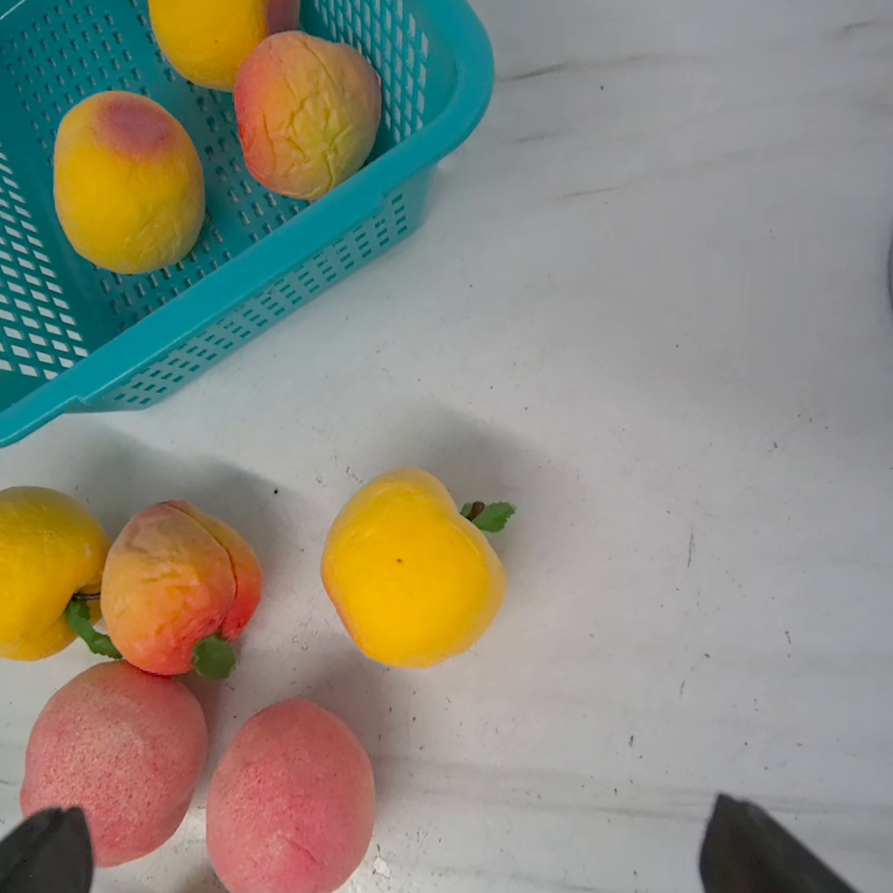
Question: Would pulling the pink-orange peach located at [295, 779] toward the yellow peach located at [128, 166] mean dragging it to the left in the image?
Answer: yes

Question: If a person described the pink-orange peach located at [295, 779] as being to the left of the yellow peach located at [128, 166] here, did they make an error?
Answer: yes

